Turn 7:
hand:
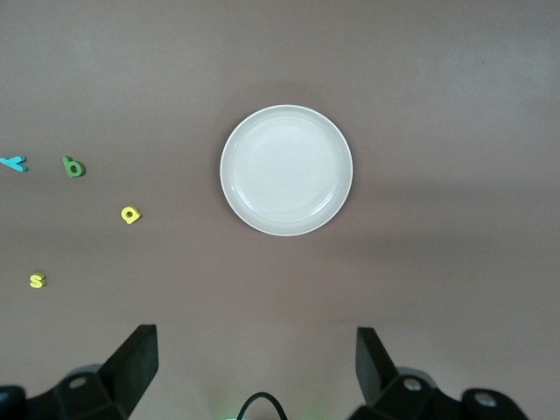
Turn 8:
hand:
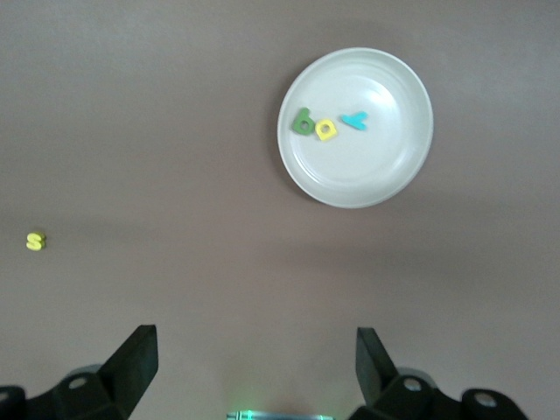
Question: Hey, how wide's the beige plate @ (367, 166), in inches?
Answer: 7.7 in

